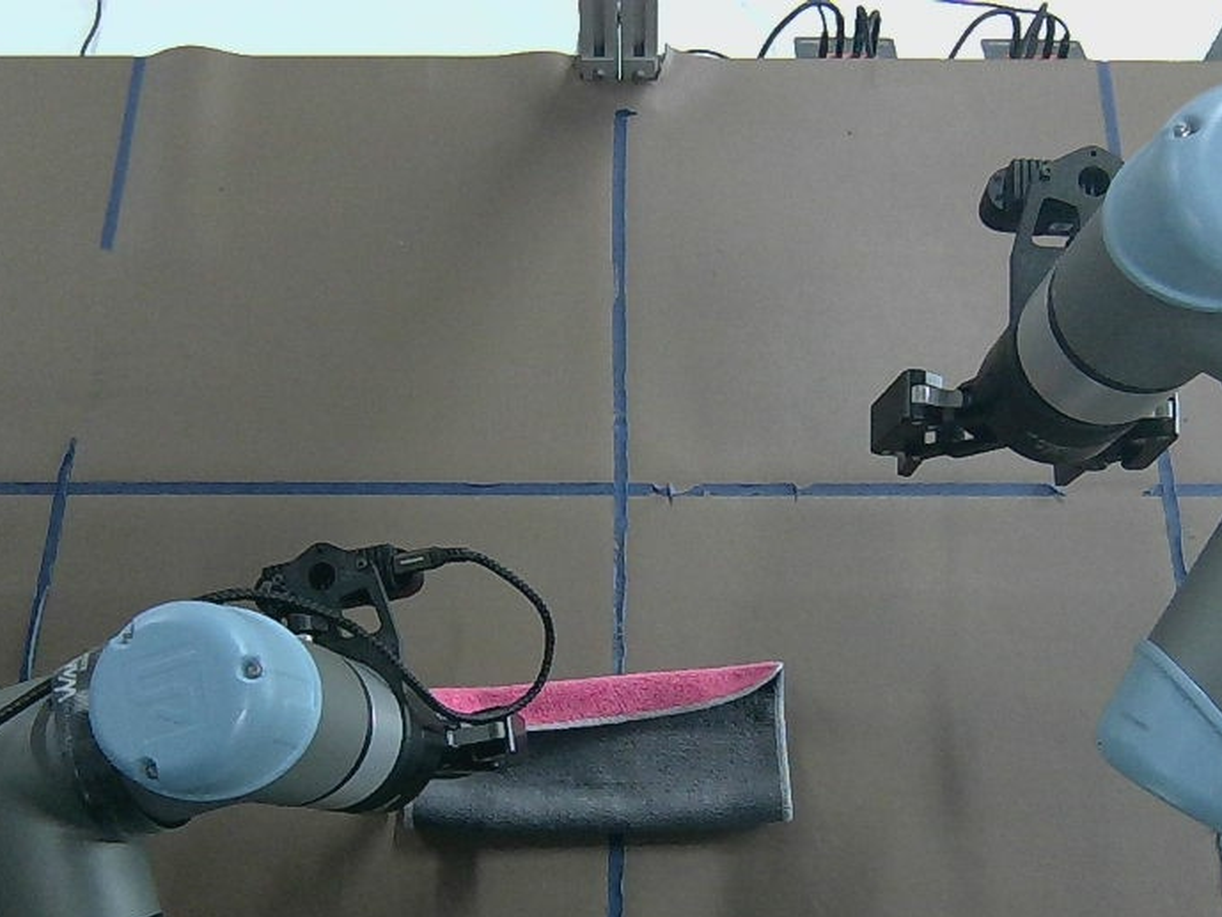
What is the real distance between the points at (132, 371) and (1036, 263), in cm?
67.0
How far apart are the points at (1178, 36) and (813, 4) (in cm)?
36.1
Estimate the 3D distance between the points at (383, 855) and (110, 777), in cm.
31.0
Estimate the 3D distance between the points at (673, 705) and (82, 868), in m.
0.405
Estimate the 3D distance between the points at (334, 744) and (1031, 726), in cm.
49.7
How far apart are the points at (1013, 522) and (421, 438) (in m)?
0.435
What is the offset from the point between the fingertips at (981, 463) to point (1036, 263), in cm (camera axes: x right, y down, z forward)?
-1.5, -7.2, -15.1
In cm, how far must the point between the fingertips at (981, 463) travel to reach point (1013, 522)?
18.2
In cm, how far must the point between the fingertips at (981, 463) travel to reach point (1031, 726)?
20.7
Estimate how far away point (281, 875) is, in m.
0.796
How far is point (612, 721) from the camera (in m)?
0.820
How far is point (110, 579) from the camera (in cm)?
86.4
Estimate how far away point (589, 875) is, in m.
0.797
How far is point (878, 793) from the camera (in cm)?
82.0
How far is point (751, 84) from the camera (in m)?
1.031
